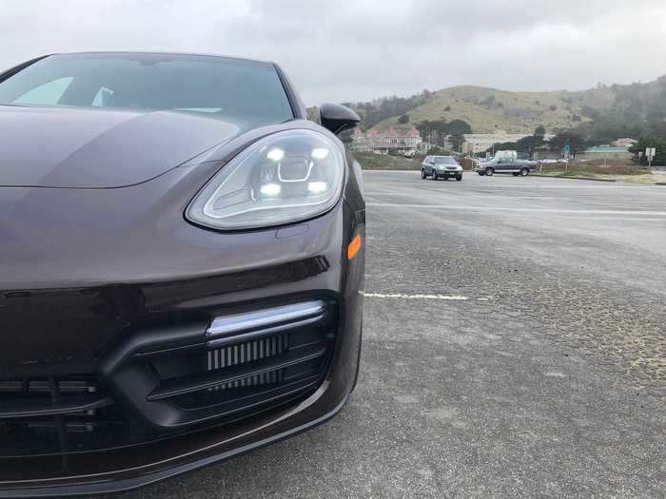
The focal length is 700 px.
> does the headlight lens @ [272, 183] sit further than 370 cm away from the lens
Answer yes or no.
No
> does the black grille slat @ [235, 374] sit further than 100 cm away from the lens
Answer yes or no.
Yes
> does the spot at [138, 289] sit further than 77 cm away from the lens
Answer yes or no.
Yes
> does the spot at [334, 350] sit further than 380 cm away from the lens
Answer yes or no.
No
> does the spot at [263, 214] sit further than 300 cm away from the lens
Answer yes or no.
No
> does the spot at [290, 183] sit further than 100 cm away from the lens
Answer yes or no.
Yes
